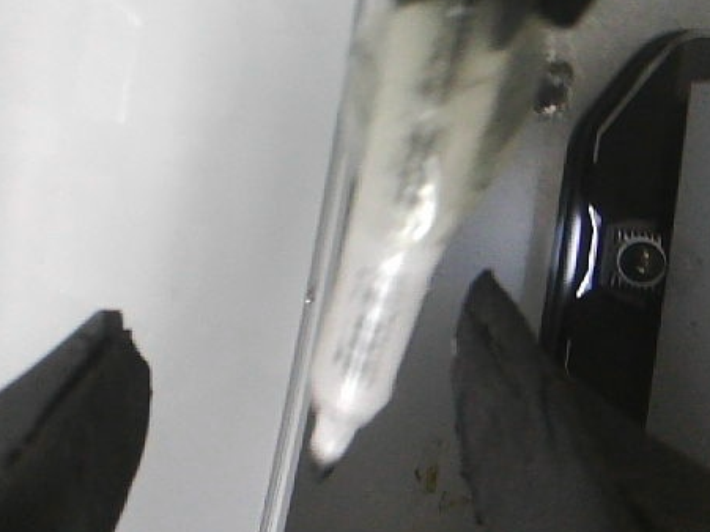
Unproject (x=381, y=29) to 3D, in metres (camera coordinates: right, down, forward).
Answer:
(0.003, -0.030, 0.095)

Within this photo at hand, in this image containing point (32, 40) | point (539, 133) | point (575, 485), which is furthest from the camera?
point (539, 133)

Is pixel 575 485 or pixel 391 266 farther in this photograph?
pixel 391 266

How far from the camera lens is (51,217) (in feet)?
0.881

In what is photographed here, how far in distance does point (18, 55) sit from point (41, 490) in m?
0.212

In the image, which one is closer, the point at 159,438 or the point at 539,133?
the point at 159,438

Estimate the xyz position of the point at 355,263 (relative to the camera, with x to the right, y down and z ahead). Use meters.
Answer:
(0.000, 0.000, 0.114)

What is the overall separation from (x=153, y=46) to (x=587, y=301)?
70.3 centimetres

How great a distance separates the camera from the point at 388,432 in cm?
99.5

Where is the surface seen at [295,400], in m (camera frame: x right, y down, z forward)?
(-0.029, 0.065, 0.381)

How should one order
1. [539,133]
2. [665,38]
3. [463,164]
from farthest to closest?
[539,133] > [665,38] > [463,164]

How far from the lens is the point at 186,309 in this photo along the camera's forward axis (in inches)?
12.58

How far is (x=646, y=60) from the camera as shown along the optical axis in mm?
891

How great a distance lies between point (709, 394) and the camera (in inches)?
27.80

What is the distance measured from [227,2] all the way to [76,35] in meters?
0.067

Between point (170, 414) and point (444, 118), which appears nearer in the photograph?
point (444, 118)

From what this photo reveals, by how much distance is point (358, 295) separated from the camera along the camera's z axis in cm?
11.6

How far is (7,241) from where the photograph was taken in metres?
0.260

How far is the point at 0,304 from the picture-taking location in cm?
26.2

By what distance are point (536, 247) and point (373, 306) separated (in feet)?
2.904

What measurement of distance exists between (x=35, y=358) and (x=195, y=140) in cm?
10.2

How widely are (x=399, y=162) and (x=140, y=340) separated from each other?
22.5 centimetres

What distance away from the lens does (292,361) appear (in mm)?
375
